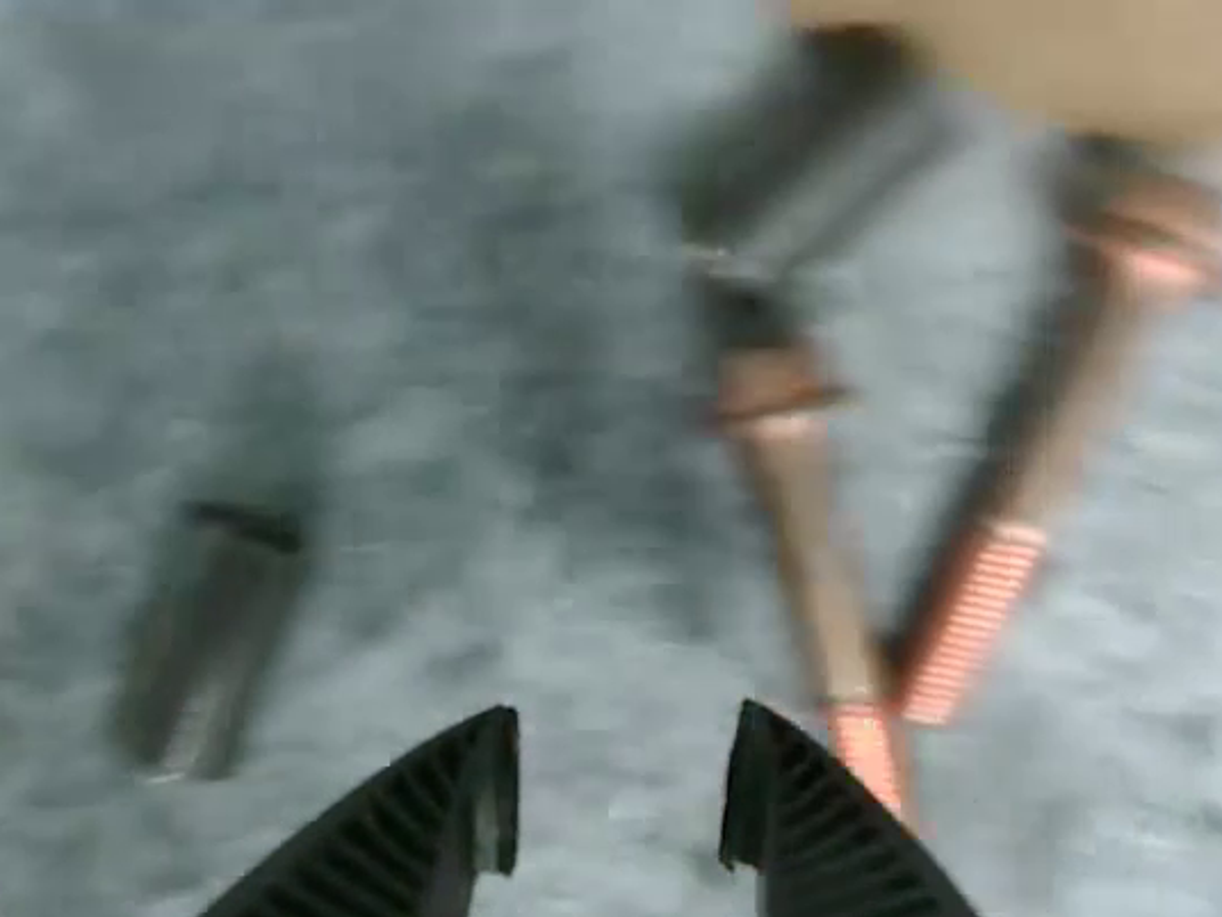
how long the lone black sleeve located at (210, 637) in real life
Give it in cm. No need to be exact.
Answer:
4 cm or so.
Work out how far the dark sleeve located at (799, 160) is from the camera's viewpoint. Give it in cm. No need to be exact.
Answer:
Estimated at 12 cm.
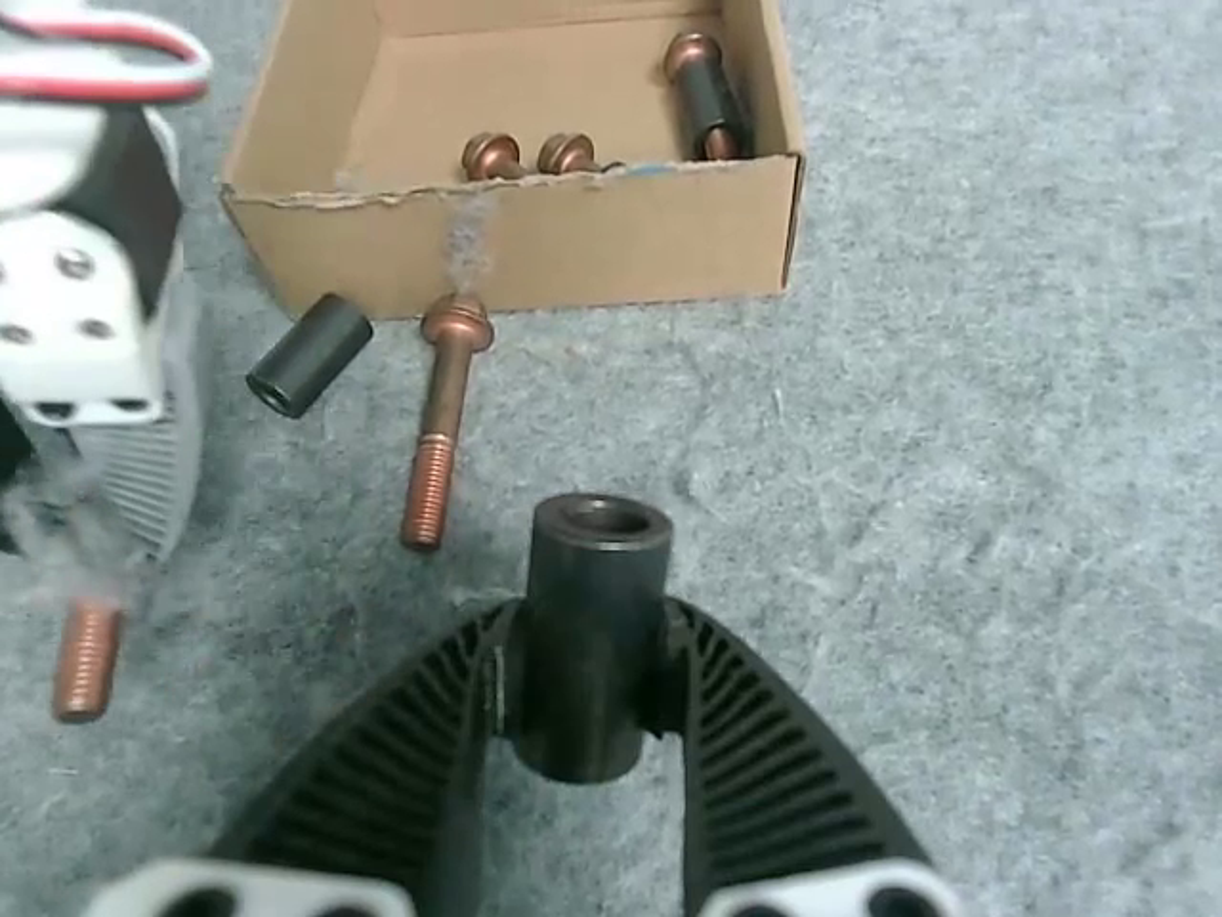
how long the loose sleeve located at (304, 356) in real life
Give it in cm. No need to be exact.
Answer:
4 cm or so.
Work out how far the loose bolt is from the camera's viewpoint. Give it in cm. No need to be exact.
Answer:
Estimated at 23 cm.
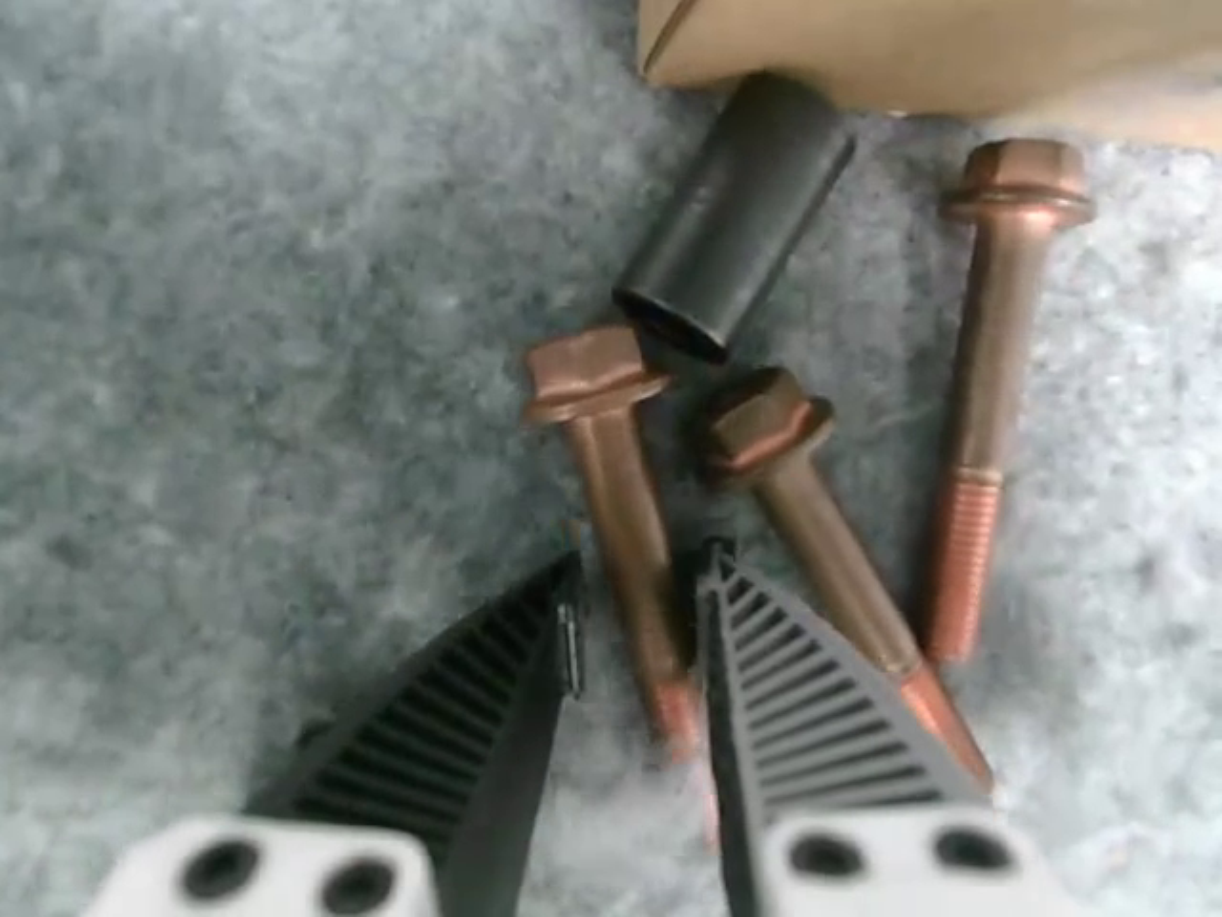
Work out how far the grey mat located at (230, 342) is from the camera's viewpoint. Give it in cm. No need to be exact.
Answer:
Estimated at 11 cm.
